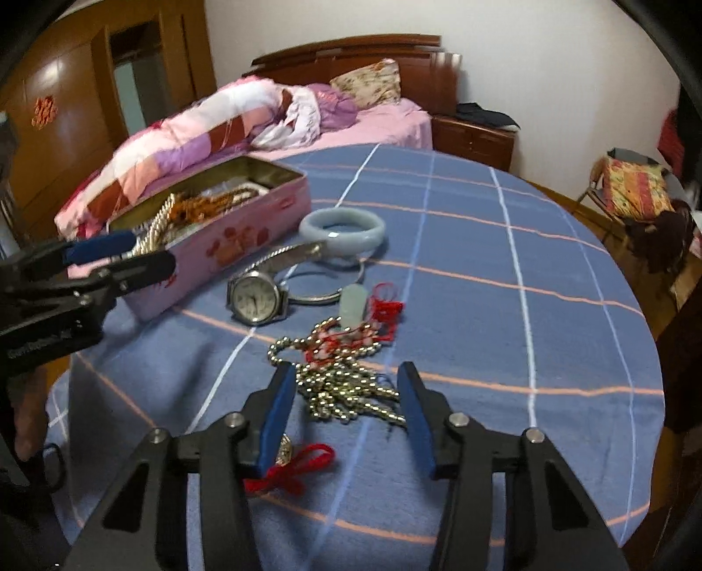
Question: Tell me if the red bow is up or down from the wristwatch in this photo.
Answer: Down

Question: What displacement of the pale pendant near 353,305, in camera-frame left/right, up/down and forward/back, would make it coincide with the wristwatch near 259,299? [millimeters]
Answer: Left: 62 mm, then up: 4 mm, then forward: 2 mm

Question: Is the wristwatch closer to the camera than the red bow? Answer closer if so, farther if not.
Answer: Farther

